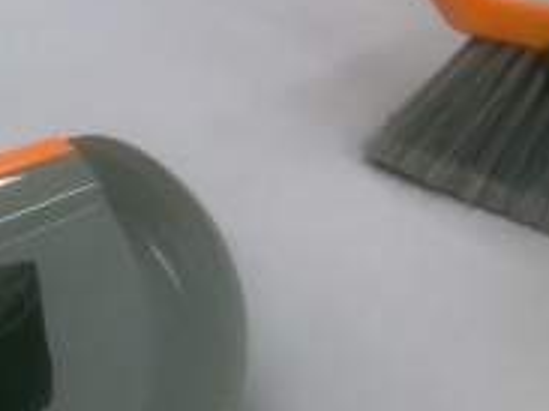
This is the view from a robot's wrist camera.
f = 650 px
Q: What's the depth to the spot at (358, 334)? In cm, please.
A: Its depth is about 20.2 cm.
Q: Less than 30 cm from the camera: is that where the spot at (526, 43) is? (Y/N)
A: Y
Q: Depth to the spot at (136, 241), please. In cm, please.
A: 21.2 cm.
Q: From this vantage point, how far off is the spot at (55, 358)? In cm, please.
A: It's about 17.5 cm away.
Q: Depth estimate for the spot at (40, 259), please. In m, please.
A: Around 0.198 m.
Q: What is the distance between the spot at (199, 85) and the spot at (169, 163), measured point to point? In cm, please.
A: Best guess: 5.7 cm.
